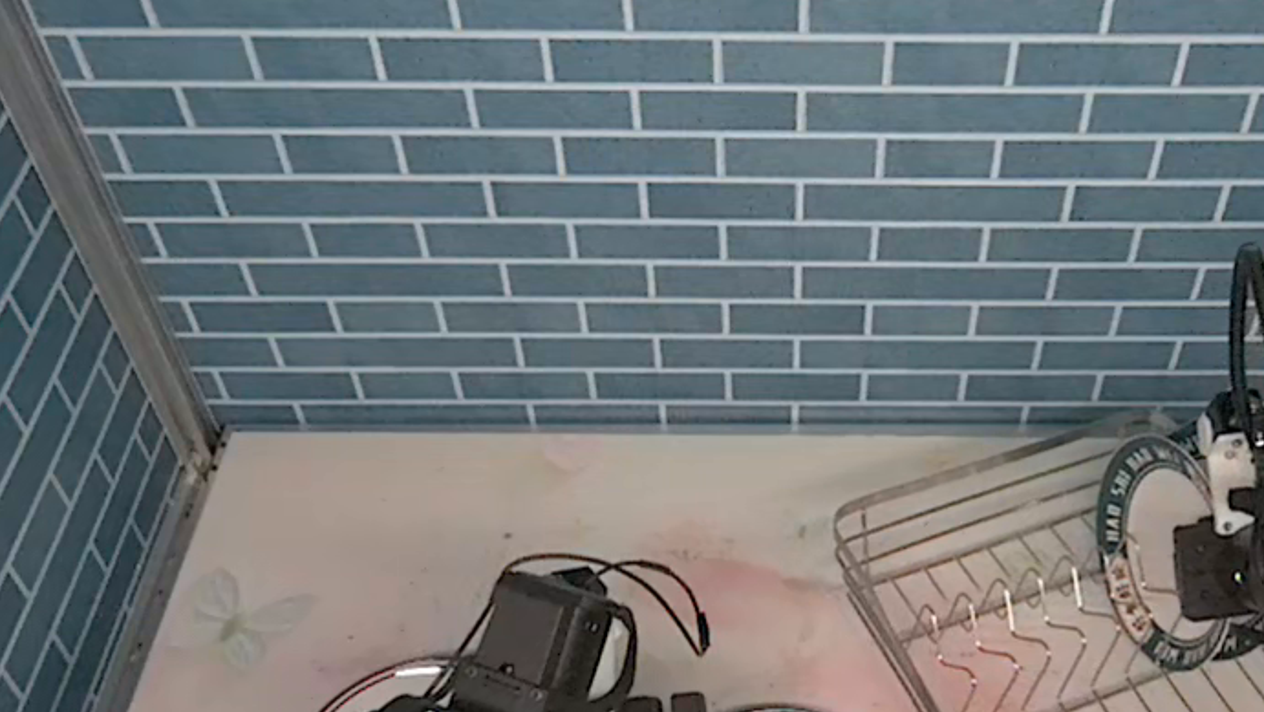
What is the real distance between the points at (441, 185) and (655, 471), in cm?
31.0
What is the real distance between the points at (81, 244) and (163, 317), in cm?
10.0
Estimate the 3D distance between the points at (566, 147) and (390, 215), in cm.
16.3
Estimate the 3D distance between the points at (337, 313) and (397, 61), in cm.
26.0
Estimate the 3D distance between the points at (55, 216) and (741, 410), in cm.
58.2
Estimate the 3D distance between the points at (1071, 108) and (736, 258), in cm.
29.2
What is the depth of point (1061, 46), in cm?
98.1
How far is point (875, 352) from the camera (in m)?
1.20
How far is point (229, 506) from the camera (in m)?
1.19
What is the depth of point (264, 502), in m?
1.20
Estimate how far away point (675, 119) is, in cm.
102.3
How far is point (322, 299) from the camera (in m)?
1.16
